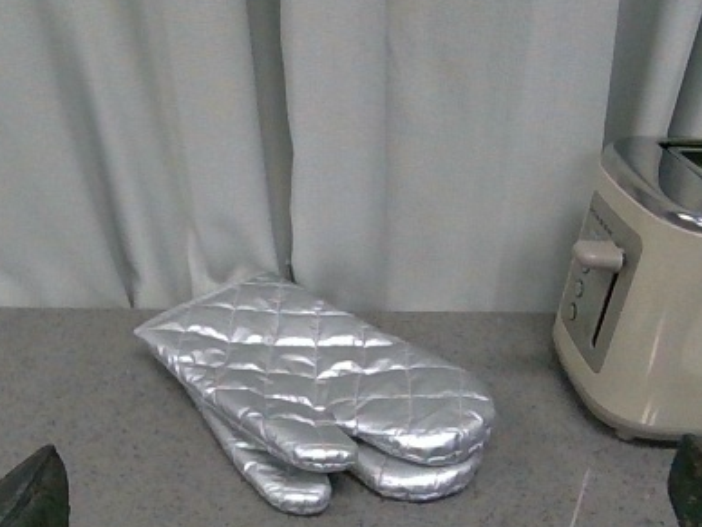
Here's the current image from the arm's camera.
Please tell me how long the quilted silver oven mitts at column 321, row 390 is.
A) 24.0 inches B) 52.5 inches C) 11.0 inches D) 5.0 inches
C
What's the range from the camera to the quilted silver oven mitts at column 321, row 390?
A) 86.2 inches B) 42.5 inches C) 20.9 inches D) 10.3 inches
C
